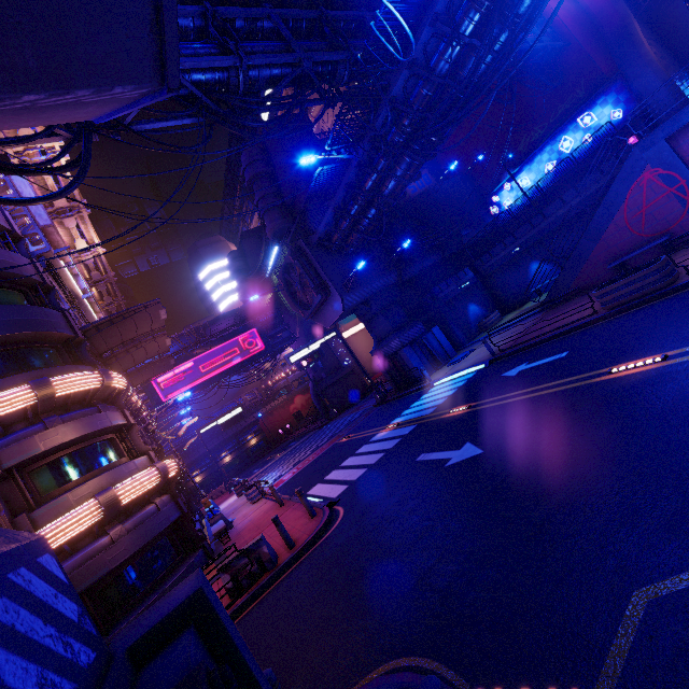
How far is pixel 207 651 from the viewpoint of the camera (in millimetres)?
2418

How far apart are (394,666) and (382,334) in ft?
75.1

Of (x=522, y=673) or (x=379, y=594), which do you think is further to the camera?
(x=379, y=594)

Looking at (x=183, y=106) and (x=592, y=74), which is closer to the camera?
(x=183, y=106)

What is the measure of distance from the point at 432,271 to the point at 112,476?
24874 mm

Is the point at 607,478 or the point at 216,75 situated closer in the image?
the point at 607,478

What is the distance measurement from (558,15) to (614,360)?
2913 cm

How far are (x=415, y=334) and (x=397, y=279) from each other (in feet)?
15.0

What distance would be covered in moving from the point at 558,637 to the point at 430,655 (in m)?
1.65

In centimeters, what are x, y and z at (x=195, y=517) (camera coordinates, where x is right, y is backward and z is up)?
(-1125, -2598, -1303)

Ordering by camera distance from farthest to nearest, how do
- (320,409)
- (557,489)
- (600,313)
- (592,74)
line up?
(320,409) > (592,74) > (600,313) > (557,489)

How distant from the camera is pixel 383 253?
1041 inches

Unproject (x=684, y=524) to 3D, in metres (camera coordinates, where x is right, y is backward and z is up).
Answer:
(3.93, -3.99, -2.09)

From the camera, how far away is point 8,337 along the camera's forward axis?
13.1 m

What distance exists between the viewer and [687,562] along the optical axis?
3605 mm

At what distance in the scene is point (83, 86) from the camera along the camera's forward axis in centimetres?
358

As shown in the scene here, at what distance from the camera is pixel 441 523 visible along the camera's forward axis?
704 centimetres

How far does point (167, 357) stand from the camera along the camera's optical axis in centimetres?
2778

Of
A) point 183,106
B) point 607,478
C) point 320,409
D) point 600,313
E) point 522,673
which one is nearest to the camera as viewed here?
point 522,673

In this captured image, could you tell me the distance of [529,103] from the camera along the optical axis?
27.8 metres

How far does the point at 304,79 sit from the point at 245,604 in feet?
59.3

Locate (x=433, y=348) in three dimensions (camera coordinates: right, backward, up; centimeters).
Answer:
(658, -2552, -28)

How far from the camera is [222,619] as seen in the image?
2.62 m
